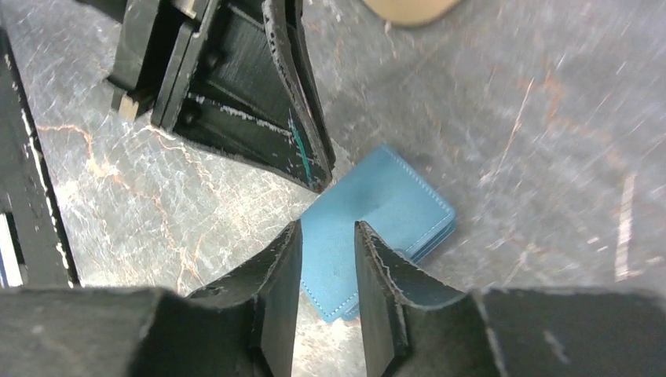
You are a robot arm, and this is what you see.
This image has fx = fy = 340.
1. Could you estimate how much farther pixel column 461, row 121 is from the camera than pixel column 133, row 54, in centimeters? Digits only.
12.3
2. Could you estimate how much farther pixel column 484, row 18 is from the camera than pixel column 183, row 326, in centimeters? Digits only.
22.1
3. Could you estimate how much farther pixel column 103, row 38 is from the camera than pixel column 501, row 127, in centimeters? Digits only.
8.5
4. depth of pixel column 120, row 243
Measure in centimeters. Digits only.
28.6
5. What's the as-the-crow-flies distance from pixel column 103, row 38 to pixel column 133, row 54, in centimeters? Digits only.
26.8
